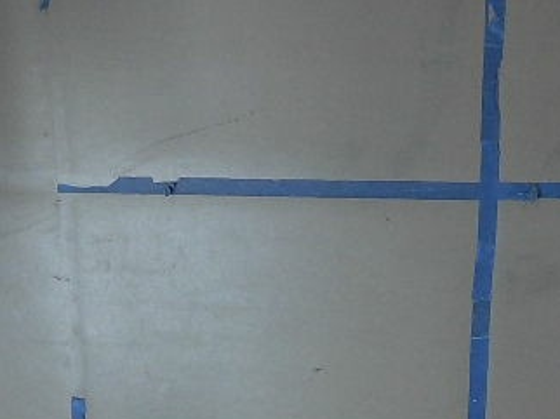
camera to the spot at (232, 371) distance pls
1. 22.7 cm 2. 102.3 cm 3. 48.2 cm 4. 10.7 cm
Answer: 3
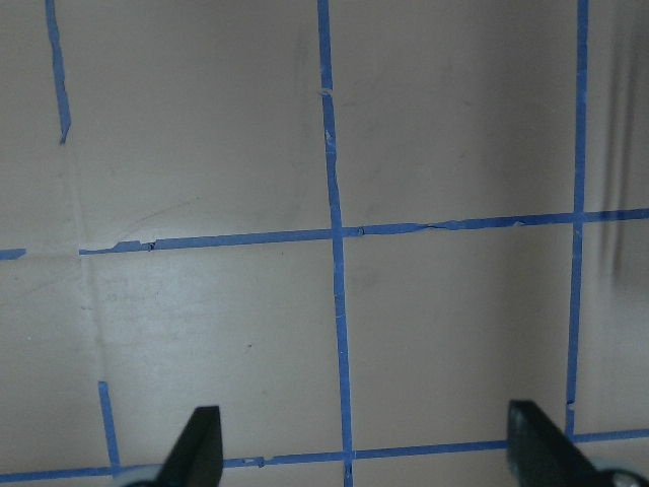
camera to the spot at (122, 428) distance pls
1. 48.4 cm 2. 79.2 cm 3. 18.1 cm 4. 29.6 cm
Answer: 1
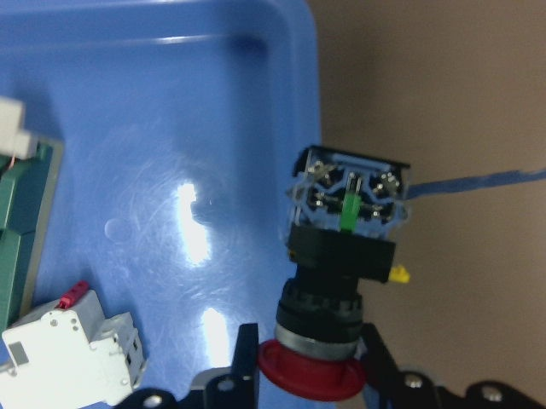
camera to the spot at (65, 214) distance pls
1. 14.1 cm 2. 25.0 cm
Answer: 2
